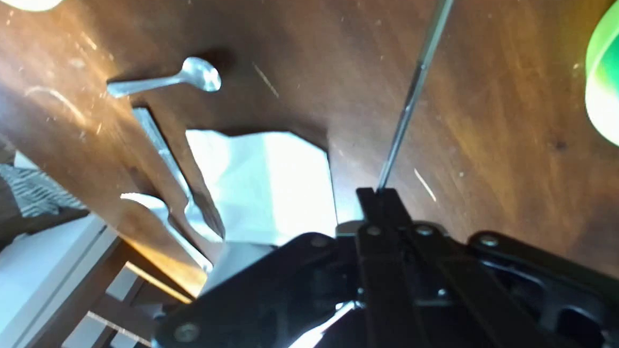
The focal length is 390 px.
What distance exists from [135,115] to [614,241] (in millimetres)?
484

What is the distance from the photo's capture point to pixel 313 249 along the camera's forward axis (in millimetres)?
116

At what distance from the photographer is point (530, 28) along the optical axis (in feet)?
0.860

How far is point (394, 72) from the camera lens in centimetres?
30.4

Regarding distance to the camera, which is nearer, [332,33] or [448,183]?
[332,33]

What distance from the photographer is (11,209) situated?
2.197 m

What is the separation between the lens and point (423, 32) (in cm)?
27.8

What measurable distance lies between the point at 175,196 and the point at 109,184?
8.9cm

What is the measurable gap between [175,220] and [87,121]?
162 millimetres

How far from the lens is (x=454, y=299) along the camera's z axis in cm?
9.3

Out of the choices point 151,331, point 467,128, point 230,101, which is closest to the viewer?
point 467,128

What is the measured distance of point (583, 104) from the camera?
291 mm

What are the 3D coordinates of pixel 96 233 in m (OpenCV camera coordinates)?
(-0.998, 0.278, 1.833)

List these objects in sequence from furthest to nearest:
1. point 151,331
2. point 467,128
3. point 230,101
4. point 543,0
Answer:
point 151,331 > point 230,101 > point 467,128 > point 543,0

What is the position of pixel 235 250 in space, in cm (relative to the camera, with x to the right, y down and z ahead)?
(-9.2, 9.6, 49.0)

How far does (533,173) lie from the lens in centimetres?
34.3

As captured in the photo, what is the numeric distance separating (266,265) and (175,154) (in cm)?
34.4

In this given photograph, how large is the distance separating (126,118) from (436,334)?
0.392m

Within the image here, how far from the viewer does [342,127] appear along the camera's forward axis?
35.1cm

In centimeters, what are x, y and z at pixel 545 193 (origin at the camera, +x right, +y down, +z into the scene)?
(21.4, 1.8, 35.6)

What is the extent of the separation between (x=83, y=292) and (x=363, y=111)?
1.916ft

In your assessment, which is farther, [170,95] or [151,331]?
[151,331]

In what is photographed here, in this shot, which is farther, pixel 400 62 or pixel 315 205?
pixel 315 205
